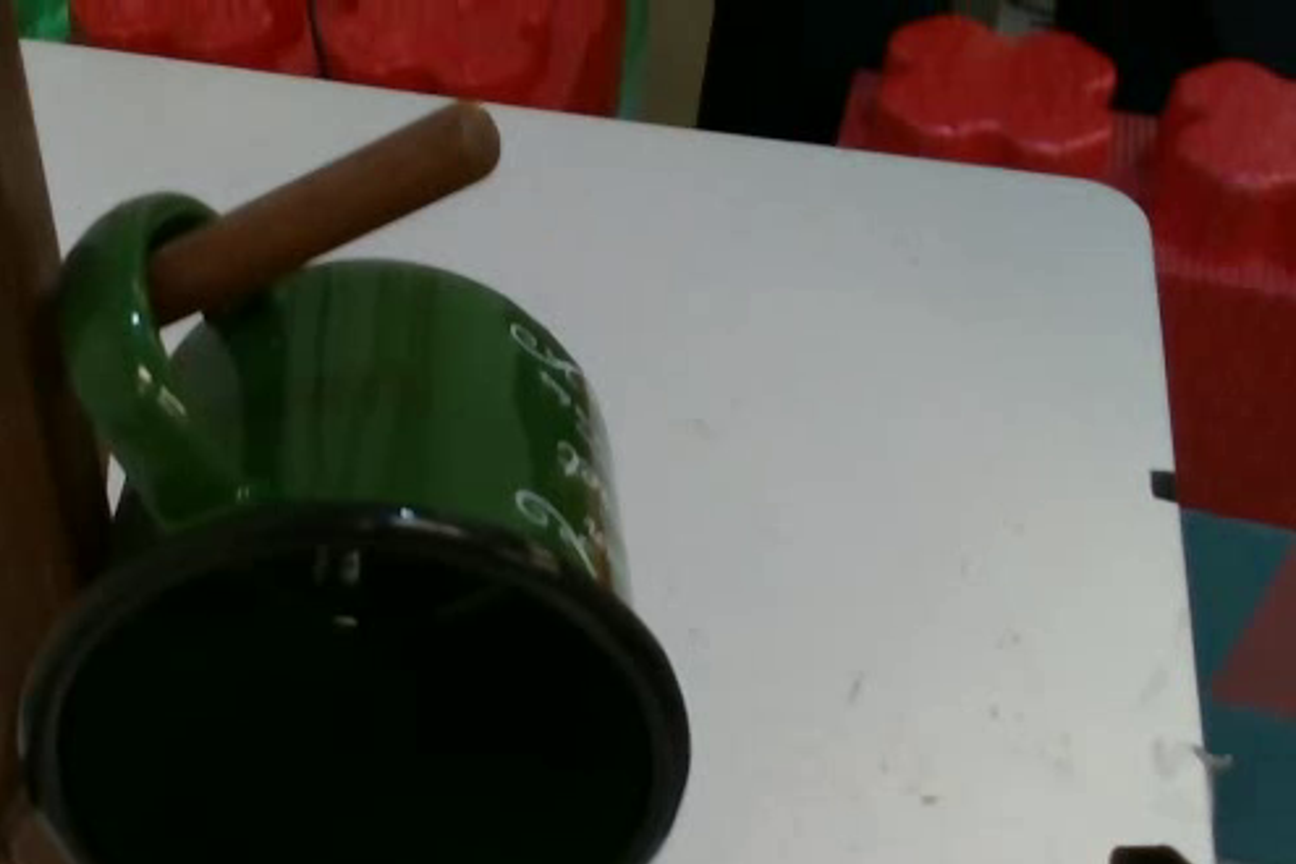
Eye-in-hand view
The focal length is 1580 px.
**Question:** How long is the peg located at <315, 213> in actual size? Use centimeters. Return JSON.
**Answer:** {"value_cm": 4.6}

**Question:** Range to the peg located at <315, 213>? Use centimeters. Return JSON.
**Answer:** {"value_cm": 18.7}

